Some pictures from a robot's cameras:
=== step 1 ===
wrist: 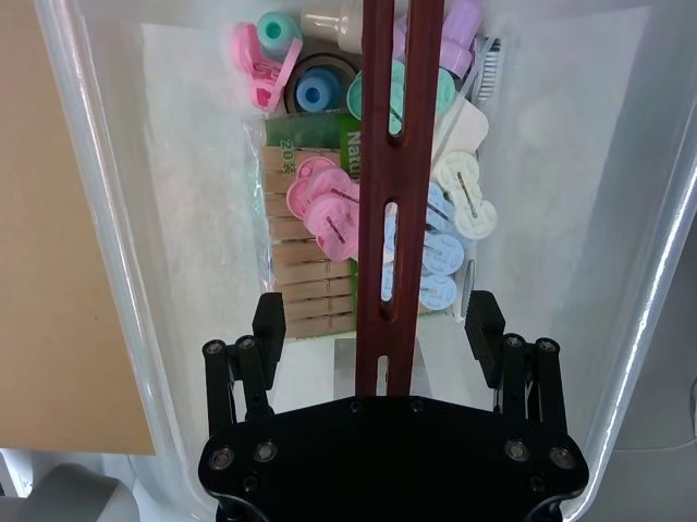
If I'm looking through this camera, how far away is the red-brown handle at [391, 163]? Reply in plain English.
Looking through the camera, the red-brown handle at [391, 163] is about 12.2 centimeters away.
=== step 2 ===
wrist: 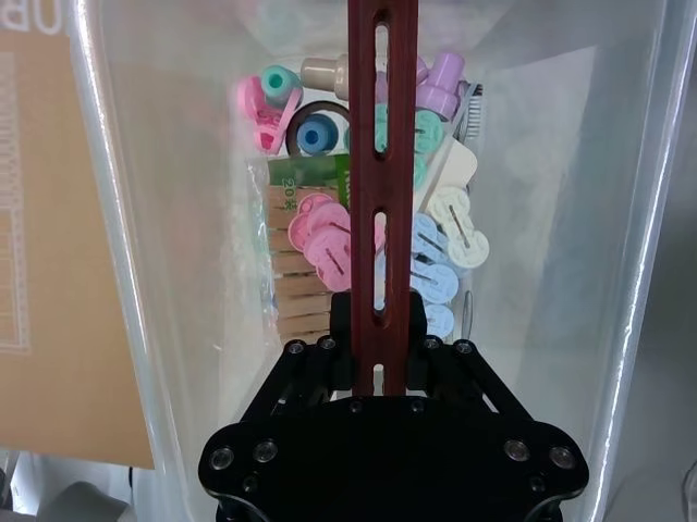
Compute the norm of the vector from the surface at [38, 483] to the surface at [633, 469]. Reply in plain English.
Measured point to point, the surface at [38, 483] and the surface at [633, 469] are 122.2 centimeters apart.
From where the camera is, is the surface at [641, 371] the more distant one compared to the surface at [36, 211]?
Yes
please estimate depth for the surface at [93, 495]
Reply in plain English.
Looking through the camera, the surface at [93, 495] is about 56.7 centimeters away.
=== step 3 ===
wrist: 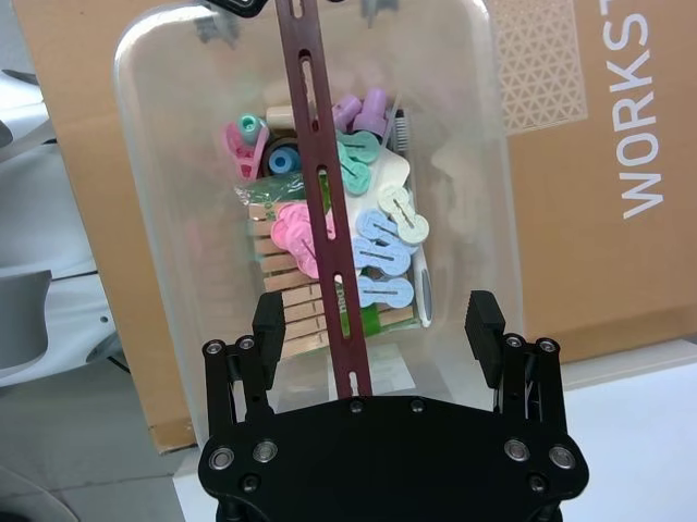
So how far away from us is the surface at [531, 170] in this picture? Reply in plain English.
Seen from the camera, the surface at [531, 170] lies at a depth of 38.0 centimeters.
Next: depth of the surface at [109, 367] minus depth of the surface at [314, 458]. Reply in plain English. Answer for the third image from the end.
The surface at [109, 367] sits deeper in the scene than the surface at [314, 458], by 30.7 centimeters.
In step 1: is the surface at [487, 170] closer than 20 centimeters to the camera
No
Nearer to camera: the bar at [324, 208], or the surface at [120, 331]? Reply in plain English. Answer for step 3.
When the bar at [324, 208] and the surface at [120, 331] are compared by distance to the camera, the closer is the bar at [324, 208].
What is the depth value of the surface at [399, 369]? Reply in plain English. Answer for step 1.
The z-distance from the camera to the surface at [399, 369] is 15.2 centimeters.
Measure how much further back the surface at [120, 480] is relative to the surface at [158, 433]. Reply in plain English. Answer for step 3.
The depth gap between the surface at [158, 433] and the farther surface at [120, 480] is 54.6 centimeters.
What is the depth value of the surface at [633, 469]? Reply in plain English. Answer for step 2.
Along the camera's viewing axis, the surface at [633, 469] is 100.8 centimeters out.
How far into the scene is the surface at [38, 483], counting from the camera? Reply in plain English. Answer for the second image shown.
The depth at the surface at [38, 483] is 65.7 centimeters.
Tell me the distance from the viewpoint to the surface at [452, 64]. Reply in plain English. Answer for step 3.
The z-distance from the camera to the surface at [452, 64] is 24.0 centimeters.
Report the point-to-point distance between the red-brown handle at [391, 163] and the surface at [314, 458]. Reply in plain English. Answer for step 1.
The red-brown handle at [391, 163] and the surface at [314, 458] are 8.2 centimeters apart.
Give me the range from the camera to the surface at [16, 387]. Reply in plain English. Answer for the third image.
The distance from the camera to the surface at [16, 387] is 92.5 centimeters.
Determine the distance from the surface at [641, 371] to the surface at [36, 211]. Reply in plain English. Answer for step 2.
The distance separating the surface at [641, 371] and the surface at [36, 211] is roughly 115.2 centimeters.
